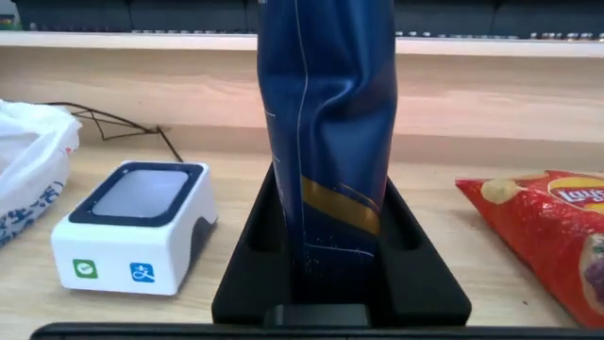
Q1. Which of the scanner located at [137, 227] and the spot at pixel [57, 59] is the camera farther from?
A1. The spot at pixel [57, 59].

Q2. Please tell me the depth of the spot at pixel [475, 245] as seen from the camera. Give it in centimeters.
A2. 31.3 centimeters.

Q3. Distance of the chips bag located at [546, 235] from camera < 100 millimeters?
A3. No.

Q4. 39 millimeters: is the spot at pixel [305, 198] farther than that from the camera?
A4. Yes.

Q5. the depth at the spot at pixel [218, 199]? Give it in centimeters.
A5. 38.1 centimeters.

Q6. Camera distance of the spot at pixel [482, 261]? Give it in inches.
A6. 11.5 inches.

